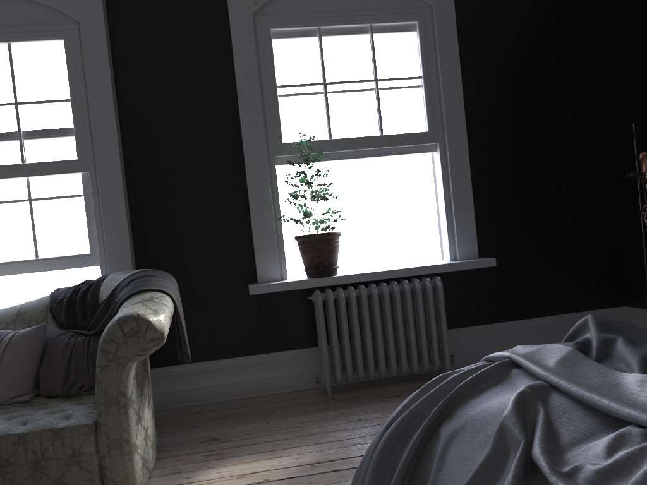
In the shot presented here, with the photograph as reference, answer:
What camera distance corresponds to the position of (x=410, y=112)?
15.2 ft

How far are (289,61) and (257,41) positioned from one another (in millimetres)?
292

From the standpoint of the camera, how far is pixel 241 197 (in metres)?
4.52

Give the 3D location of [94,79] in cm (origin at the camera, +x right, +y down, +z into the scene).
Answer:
(-172, -131, 421)

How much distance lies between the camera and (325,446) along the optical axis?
3.29 metres

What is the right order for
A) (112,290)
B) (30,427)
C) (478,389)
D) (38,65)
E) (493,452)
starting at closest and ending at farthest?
(493,452) < (478,389) < (30,427) < (112,290) < (38,65)

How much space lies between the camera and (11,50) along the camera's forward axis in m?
4.18

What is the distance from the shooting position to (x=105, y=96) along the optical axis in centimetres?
423

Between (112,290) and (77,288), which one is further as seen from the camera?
(77,288)

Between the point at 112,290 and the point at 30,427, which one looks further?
the point at 112,290

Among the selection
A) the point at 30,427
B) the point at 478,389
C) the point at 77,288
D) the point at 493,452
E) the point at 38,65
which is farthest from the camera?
the point at 38,65

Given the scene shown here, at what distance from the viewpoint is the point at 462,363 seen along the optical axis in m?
4.76

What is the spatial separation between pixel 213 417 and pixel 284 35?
2996 mm

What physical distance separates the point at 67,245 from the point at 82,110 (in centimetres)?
103

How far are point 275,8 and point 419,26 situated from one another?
1.19 meters

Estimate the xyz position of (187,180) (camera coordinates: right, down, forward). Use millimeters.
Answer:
(-1084, -579, 4459)

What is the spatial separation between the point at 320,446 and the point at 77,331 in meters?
1.63

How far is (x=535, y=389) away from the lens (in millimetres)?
1703

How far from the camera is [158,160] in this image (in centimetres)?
442

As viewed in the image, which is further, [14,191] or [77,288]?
[14,191]

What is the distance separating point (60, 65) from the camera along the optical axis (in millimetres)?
4230

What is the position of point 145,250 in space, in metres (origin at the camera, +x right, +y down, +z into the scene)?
(-1.40, -0.03, 4.42)

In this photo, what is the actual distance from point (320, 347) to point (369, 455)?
2.34m
